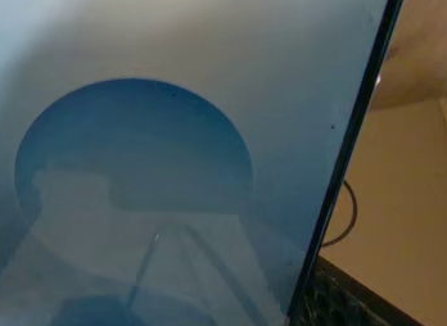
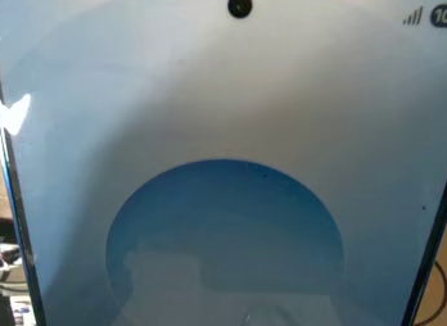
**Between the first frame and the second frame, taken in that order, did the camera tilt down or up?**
up

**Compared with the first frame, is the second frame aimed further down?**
no

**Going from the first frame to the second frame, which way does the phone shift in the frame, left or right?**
right

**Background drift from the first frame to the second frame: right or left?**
right

